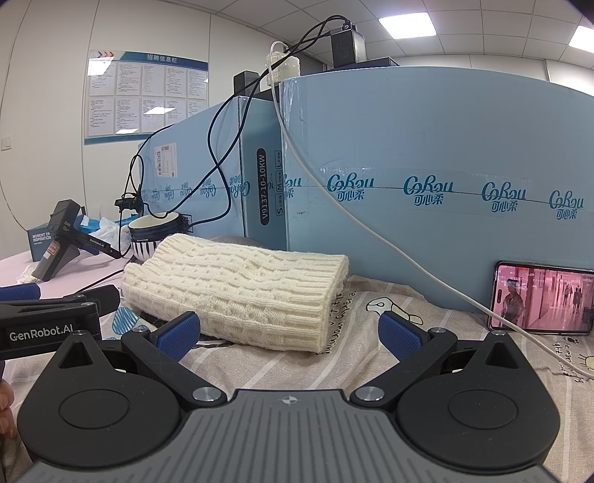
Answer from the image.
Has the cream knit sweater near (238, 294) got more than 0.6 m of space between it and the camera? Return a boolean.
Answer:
false
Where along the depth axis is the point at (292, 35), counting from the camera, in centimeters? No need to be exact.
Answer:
266 cm
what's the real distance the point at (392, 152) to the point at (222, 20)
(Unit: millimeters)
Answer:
3036 mm
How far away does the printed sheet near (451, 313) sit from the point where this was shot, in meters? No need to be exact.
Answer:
0.26 m
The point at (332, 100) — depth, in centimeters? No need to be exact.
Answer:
28 cm
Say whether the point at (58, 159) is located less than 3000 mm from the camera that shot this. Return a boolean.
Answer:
true
